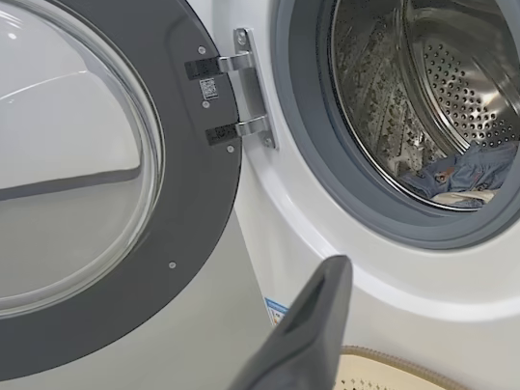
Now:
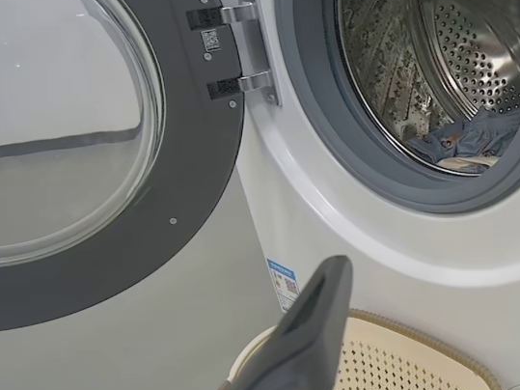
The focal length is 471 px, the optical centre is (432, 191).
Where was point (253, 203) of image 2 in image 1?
[251, 246]
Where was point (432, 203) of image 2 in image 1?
[430, 239]
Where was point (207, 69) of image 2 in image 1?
[206, 116]
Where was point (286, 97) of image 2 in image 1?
[282, 140]
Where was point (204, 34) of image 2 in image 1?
[202, 83]
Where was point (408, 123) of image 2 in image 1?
[401, 158]
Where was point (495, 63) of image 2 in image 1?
[484, 98]
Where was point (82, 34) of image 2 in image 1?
[84, 87]
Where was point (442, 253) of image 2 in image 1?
[441, 288]
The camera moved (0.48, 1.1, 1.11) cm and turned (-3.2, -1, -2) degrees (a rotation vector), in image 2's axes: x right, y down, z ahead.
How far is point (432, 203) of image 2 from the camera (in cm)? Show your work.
Same point in image 1: (430, 239)
Lens distortion: small
Without the rotation = (430, 239) rotated by (3.2, 1, 2) degrees = (437, 213)
Disparity in y = 213 - 203 = 10 px
Pixels from centre = 213 - 191 = 22 px
Depth = (focal length · move down - pixels from centre · move ahead) / disparity = (471 · 1.1 - 22 · 1.11) / 10 = (518.1 - 24.42) / 10 = 493.68 / 10 = 49.4 cm
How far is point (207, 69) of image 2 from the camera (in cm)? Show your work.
Same point in image 1: (206, 116)
Lens distortion: small
Without the rotation = (206, 116) rotated by (3.2, 1, 2) degrees = (217, 82)
Disparity in y = 82 - 69 = 13 px
Pixels from centre = 82 - 191 = -109 px
Depth = (focal length · move down - pixels from centre · move ahead) / disparity = (471 · 1.1 - (-109) · 1.11) / 13 = (518.1 - (-120.99)) / 13 = 639.09 / 13 = 49.2 cm
